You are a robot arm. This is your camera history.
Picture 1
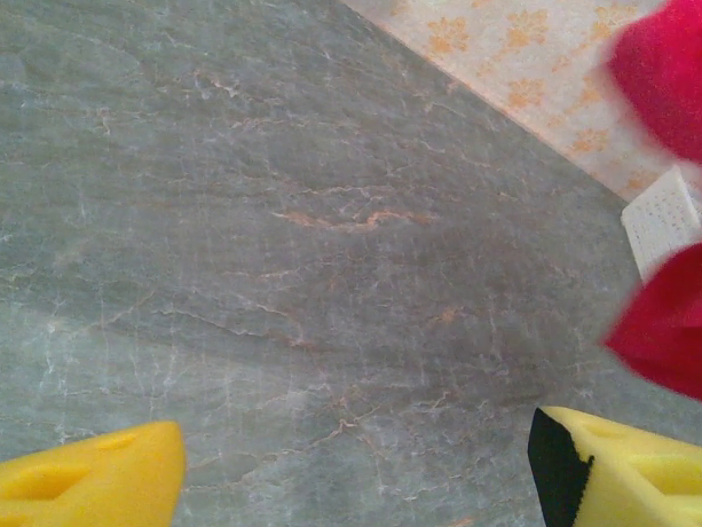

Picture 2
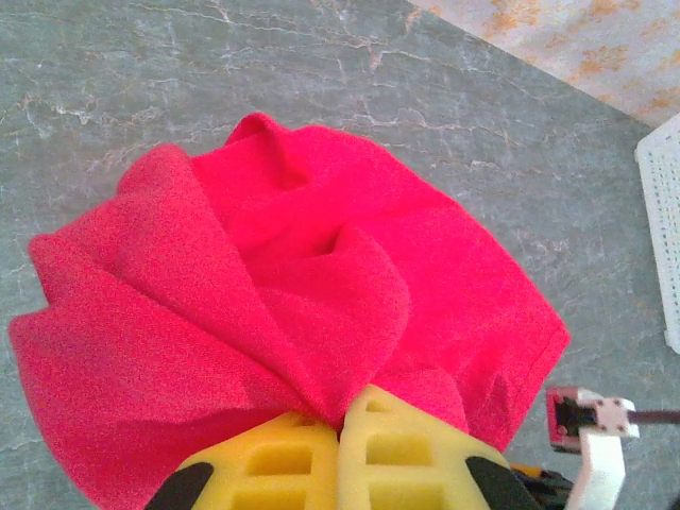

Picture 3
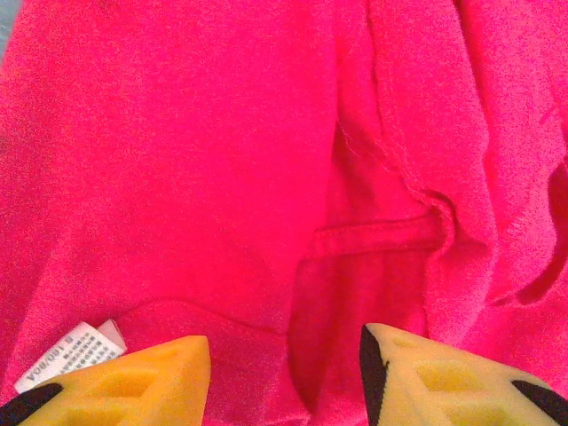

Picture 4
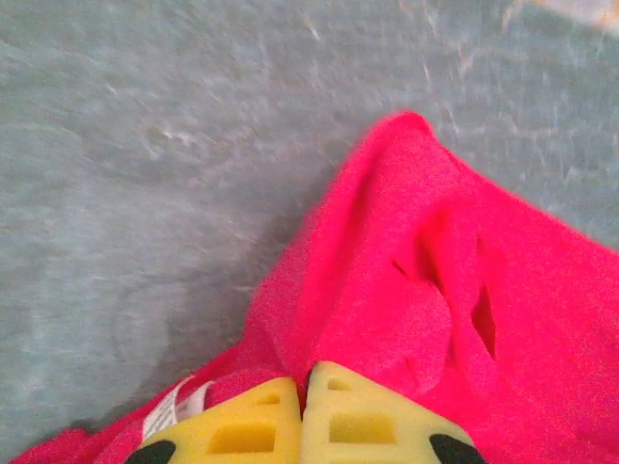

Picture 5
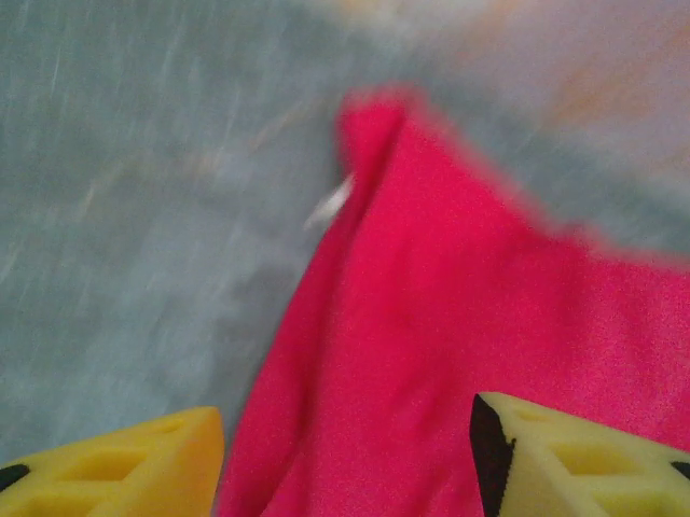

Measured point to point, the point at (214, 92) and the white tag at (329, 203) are 86 millimetres apart.
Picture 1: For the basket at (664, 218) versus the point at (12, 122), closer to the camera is the point at (12, 122).
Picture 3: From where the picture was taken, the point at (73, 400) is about 61 millimetres away.
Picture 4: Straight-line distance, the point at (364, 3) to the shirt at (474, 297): 256 millimetres.
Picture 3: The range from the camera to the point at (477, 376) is 65 millimetres.
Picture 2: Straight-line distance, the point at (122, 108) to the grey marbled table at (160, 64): 46 millimetres.
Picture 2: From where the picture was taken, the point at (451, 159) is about 406 millimetres away.
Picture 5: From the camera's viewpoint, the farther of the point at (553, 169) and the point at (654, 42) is the point at (553, 169).
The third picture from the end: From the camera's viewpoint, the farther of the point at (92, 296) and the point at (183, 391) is the point at (92, 296).
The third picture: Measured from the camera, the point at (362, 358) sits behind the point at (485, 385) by 29 millimetres.
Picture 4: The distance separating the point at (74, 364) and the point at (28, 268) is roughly 70 millimetres.
